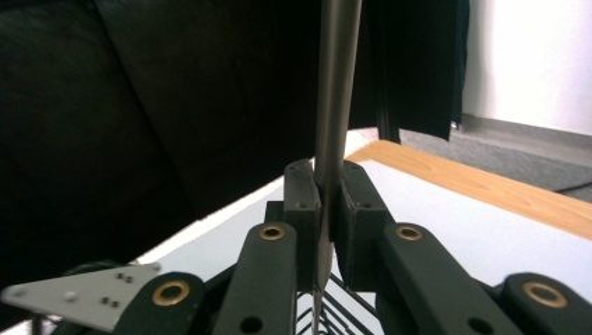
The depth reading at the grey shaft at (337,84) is 7.5 centimetres.
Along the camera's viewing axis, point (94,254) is 105.3 centimetres out.
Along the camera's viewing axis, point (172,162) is 112.1 centimetres out.
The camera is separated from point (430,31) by 121.7 centimetres.
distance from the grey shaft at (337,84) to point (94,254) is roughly 125.4 centimetres
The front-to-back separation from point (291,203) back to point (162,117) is 97.4 centimetres.
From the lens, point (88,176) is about 98.1 centimetres away.
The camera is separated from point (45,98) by 86.4 centimetres.
